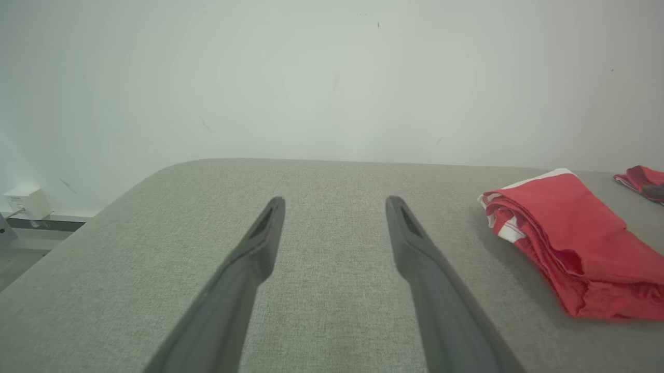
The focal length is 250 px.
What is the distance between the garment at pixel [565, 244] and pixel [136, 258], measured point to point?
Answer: roughly 41 centimeters
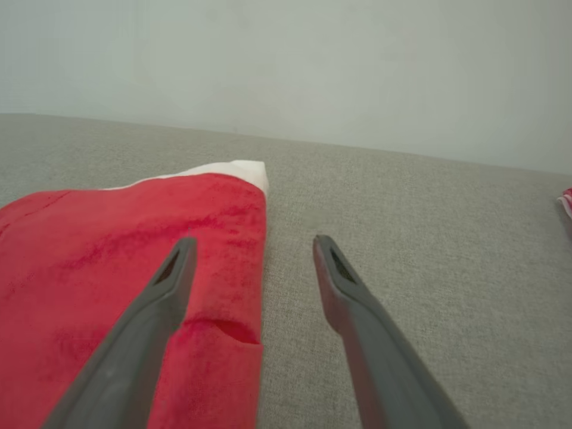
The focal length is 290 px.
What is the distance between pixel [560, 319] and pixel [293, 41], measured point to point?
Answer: roughly 43 centimeters
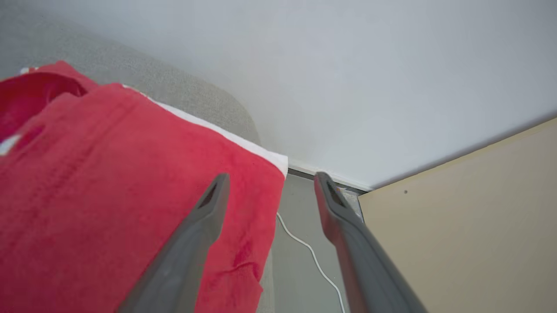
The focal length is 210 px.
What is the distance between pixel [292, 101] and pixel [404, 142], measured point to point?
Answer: roughly 36 centimeters
